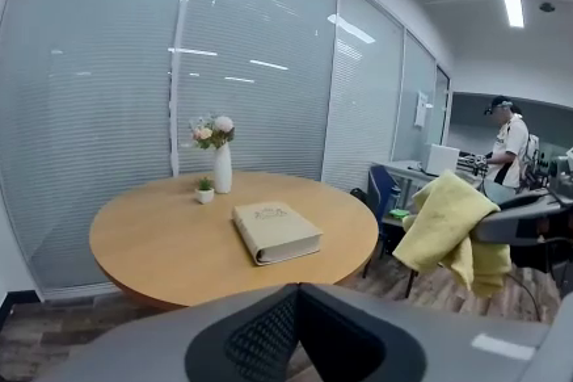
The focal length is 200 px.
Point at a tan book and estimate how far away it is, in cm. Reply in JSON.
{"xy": [276, 234], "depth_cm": 41.3}
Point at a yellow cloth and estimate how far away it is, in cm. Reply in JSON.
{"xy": [449, 204], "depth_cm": 17.4}
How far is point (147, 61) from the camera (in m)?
0.736
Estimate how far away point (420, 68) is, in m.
2.175
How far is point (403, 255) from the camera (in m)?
0.182
